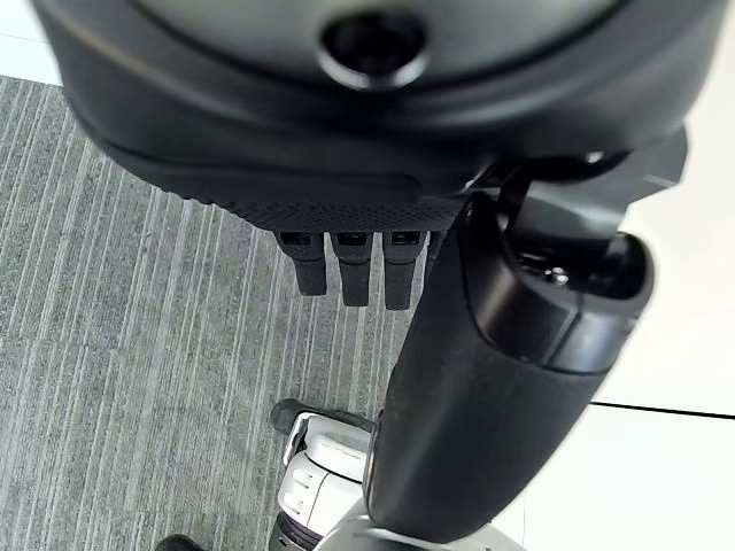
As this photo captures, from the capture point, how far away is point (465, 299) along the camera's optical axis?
0.066 metres

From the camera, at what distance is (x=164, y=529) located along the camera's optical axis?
52.3 cm

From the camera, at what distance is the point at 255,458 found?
0.560m

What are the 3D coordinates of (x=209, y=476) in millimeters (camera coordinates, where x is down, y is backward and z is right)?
(295, -543, -273)

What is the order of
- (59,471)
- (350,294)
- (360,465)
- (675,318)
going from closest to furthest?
1. (350,294)
2. (360,465)
3. (675,318)
4. (59,471)

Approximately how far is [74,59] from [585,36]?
0.217 ft

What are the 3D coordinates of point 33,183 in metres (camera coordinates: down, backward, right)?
(-0.166, -0.540, -0.552)

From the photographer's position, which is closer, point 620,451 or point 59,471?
point 620,451

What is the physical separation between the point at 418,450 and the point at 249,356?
547 millimetres

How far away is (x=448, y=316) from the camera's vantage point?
7.0 cm

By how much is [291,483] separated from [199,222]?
469 millimetres

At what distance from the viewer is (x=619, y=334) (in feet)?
0.199

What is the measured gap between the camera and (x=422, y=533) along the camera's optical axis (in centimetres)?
10.9

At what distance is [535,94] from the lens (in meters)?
0.047

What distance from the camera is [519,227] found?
0.062 metres

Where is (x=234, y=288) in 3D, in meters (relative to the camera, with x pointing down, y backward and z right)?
(0.000, -0.586, -0.252)

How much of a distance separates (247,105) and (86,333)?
2.163 feet

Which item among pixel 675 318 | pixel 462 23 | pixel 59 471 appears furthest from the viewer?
pixel 59 471

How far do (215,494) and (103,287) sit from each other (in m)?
0.368

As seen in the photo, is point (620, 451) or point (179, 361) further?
point (179, 361)

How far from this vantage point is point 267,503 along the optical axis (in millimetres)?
555

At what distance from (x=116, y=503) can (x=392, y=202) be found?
688 mm

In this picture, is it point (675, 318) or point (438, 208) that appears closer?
point (438, 208)
